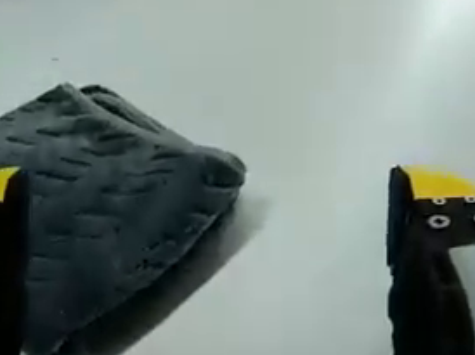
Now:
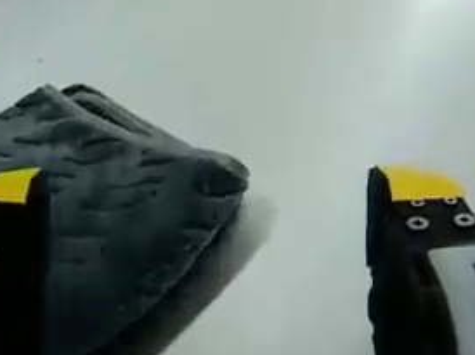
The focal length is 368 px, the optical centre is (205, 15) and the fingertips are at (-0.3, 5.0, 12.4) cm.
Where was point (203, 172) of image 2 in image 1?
[208, 166]
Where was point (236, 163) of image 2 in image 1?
[237, 160]
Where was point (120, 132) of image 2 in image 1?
[133, 129]
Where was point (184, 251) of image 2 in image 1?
[185, 233]
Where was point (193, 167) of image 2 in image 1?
[199, 161]
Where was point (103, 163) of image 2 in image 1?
[117, 155]
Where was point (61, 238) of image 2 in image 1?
[79, 216]
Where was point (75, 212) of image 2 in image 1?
[94, 194]
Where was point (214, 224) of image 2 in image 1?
[213, 211]
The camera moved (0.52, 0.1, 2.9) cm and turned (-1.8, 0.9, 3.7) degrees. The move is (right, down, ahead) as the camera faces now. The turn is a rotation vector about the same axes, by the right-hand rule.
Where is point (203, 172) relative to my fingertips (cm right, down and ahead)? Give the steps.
Same point in image 1: (208, 166)
Lens distortion: noticeable, but triangulation still works here
Without the rotation = (208, 166) rotated by (1.8, -0.9, -3.7) degrees = (211, 152)
Shift in y = 152 - 172 = -20 px
Pixels from centre = 152 - 15 = 137 px
Depth = (focal length * move down - pixels from centre * move ahead) / shift = (368 * 0.1 - 137 * 2.9) / (-20) = (36.8 - 397.3) / (-20) = -360.5 / (-20) = 18.0 cm
Right of the camera ~ -0.1 cm
Down from the camera ~ 8.2 cm
Offset = (right, down, depth) - fingertips = (-0.1, 8.2, 18.0) - (-0.3, 5.0, 12.4) = (0.2, 3.2, 5.6) cm
Between the fingers? no
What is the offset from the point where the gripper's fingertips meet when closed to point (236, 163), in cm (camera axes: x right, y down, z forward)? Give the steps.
Same point in image 1: (237, 160)
Lens distortion: small
Without the rotation = (237, 160) rotated by (1.8, -0.9, -3.7) degrees = (240, 144)
Shift in y = 144 - 163 = -19 px
Pixels from centre = 144 - 15 = 129 px
Depth = (focal length * move down - pixels from centre * move ahead) / shift = (368 * 0.1 - 129 * 2.9) / (-19) = (36.8 - 374.1) / (-19) = -337.3 / (-19) = 17.8 cm
Right of the camera ~ 1.6 cm
Down from the camera ~ 7.6 cm
Offset = (right, down, depth) - fingertips = (1.6, 7.6, 17.8) - (-0.3, 5.0, 12.4) = (1.9, 2.6, 5.4) cm
Between the fingers? no
